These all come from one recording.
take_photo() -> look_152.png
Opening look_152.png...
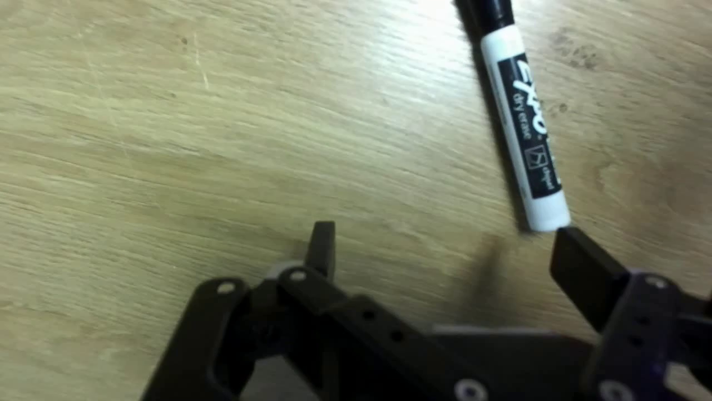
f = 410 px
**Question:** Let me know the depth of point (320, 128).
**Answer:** Estimated at 20.6 cm.

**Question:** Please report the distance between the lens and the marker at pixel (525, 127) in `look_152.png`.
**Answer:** The camera is 18.8 cm from the marker at pixel (525, 127) in `look_152.png`.

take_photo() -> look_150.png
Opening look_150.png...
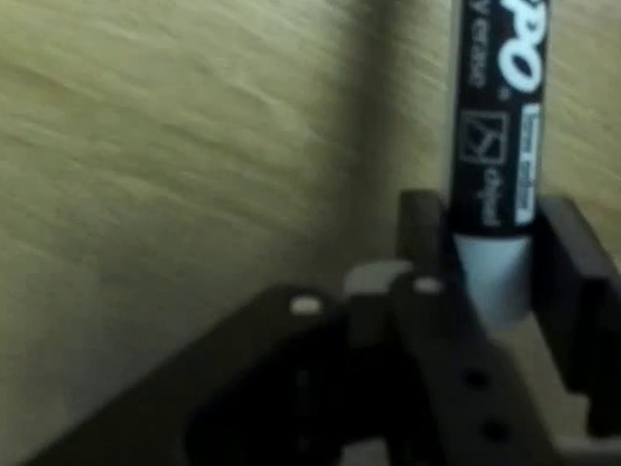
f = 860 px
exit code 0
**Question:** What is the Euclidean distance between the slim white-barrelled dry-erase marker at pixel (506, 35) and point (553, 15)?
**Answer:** Roughly 7.3 cm in a straight line.

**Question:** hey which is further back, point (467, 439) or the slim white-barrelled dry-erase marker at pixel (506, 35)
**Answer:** The slim white-barrelled dry-erase marker at pixel (506, 35) is deeper.

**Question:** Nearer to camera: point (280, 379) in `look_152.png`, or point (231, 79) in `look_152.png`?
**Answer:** Pretty sure it's point (231, 79) in `look_152.png`.

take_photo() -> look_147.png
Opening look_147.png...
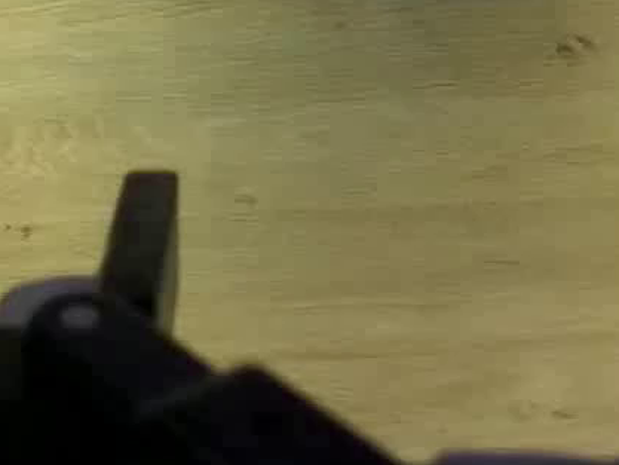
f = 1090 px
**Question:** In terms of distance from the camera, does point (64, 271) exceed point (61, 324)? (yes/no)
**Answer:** yes

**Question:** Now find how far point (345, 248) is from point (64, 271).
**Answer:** They're about 15.9 cm apart.

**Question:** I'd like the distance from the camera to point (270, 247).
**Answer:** Approximately 60.9 cm.

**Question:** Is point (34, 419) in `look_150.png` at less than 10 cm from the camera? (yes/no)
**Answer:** no

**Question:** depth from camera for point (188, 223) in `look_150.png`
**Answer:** 23.9 cm, roughly.

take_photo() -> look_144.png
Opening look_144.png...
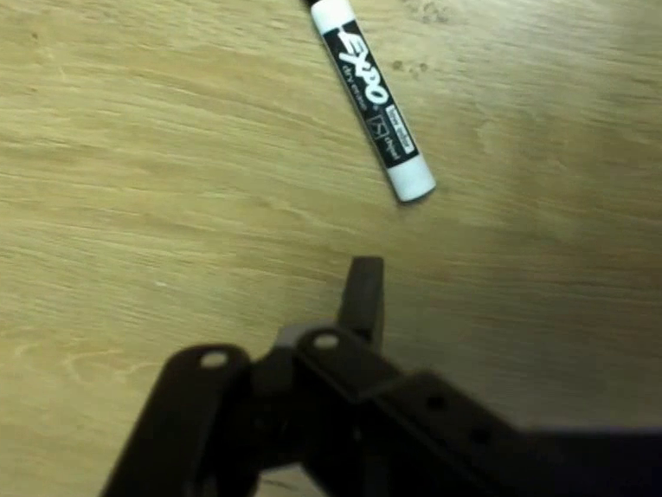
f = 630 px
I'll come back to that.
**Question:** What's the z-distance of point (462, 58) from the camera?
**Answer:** Approximately 27.8 cm.

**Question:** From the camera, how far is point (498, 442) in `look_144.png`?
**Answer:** About 8.7 cm from the camera.

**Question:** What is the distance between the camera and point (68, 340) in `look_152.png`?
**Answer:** Around 23.0 cm.

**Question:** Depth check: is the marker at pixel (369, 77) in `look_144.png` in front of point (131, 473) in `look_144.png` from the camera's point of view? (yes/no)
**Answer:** no

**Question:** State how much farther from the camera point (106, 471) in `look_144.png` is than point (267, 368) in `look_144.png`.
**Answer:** It's 27.3 cm farther away.

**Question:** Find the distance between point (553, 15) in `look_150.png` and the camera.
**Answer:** Roughly 21.6 cm.

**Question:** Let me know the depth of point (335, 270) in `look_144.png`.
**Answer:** The depth is 32.6 cm.

